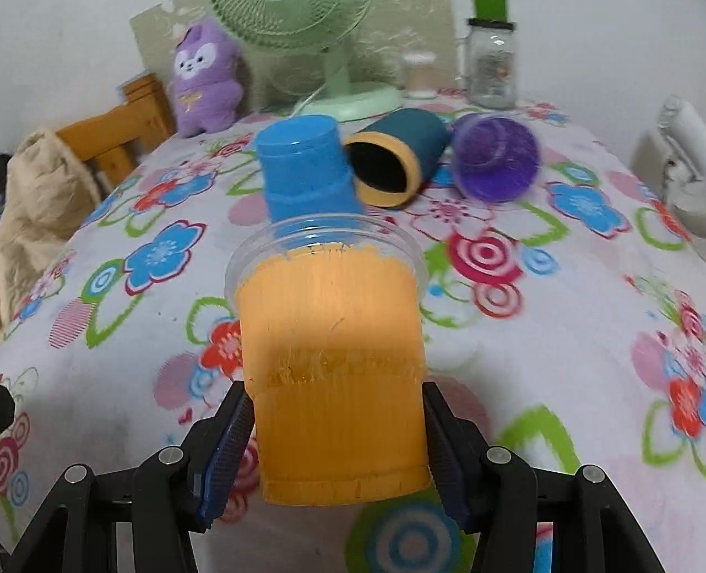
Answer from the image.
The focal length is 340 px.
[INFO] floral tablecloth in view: YES
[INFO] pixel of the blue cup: (306, 168)
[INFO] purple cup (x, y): (495, 158)
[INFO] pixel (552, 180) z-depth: 27.0 cm
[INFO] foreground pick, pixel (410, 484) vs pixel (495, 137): pixel (410, 484)
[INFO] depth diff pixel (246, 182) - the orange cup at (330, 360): 24.6 cm
